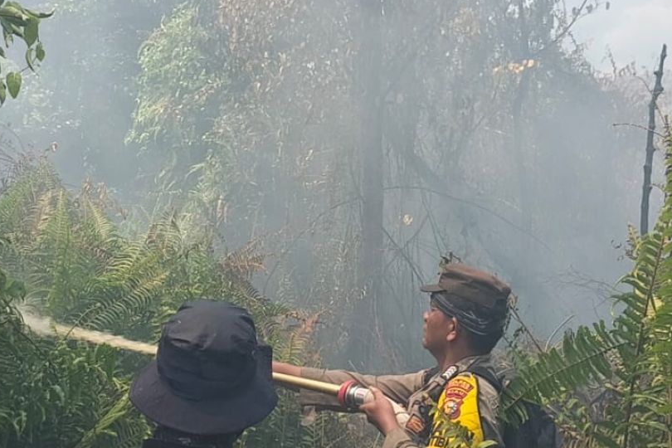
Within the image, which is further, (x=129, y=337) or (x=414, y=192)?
(x=414, y=192)

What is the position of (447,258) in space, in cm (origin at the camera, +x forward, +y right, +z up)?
(325, 45, -14)

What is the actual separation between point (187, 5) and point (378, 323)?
25.5ft

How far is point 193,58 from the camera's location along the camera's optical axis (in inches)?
479

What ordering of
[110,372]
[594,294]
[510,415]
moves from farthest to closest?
[594,294] > [110,372] > [510,415]

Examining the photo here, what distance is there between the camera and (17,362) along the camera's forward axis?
2770 millimetres

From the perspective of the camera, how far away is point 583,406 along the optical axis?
2.68 metres

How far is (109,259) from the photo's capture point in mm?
4754

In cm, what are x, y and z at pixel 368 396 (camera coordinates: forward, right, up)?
(269, 11, -57)

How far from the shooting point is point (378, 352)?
27.0ft

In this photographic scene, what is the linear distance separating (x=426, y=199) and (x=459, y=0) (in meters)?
2.63

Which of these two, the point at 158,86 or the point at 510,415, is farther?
the point at 158,86

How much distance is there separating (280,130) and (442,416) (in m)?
8.44

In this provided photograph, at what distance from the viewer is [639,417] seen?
2.26 m

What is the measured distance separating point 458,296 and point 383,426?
1.70 feet

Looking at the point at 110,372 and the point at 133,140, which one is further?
the point at 133,140

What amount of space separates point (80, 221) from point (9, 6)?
11.5 feet

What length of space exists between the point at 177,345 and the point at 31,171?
5.87 metres

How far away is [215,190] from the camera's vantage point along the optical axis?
11080 mm

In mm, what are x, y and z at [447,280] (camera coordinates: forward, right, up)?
(2800, 389, -198)

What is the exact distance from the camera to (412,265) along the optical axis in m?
8.07

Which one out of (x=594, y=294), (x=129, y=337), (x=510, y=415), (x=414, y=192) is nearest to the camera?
(x=510, y=415)

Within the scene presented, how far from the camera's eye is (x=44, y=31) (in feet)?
57.3
